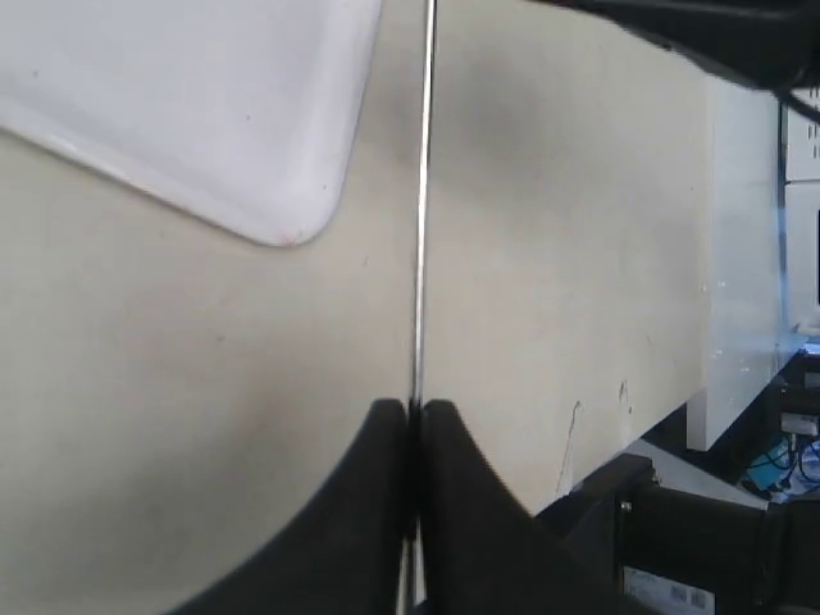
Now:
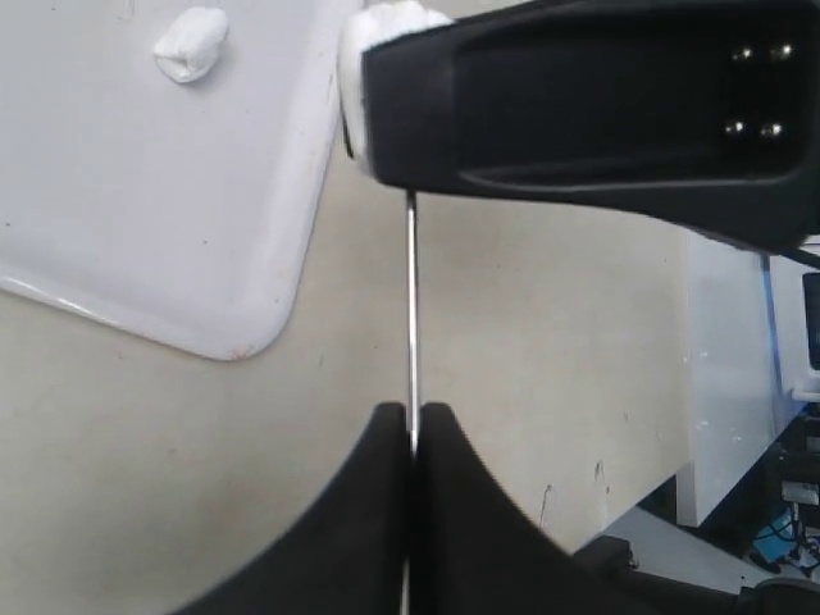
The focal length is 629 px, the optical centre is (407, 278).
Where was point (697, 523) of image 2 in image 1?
[706, 447]
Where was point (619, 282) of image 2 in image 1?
[649, 203]
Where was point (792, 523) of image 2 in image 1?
[788, 453]
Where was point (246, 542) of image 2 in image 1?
[295, 439]
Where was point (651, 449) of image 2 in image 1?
[669, 374]
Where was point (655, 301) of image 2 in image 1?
[680, 227]
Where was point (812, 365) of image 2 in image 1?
[818, 301]
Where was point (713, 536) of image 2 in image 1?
[711, 464]
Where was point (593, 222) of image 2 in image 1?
[629, 137]
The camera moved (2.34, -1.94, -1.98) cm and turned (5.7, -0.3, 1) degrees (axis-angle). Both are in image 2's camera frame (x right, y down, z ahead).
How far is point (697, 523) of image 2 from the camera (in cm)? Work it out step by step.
In image 1: (706, 447)
Lens distortion: small
With the camera's turn undone = (706, 447) rotated by (-5.7, 0.3, -1) degrees = (723, 511)
Shift in x = 723 - 697 = 26 px
Pixels from centre = 723 - 407 = 316 px
Depth = (focal length * move right - pixels from centre * move ahead) / shift = (629 * 2.34 - 316 * (-1.98)) / 26 = (1471.86 - (-625.68)) / 26 = 2097.54 / 26 = 80.7 cm
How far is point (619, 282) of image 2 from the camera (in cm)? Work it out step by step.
In image 1: (649, 203)
Lens distortion: small
With the camera's turn undone = (649, 203) rotated by (-5.7, 0.3, -1) degrees = (650, 262)
Shift in x = 650 - 619 = 31 px
Pixels from centre = 650 - 407 = 243 px
Depth = (focal length * move right - pixels from centre * move ahead) / shift = (629 * 2.34 - 243 * (-1.98)) / 31 = (1471.86 - (-481.14)) / 31 = 1953 / 31 = 63.0 cm
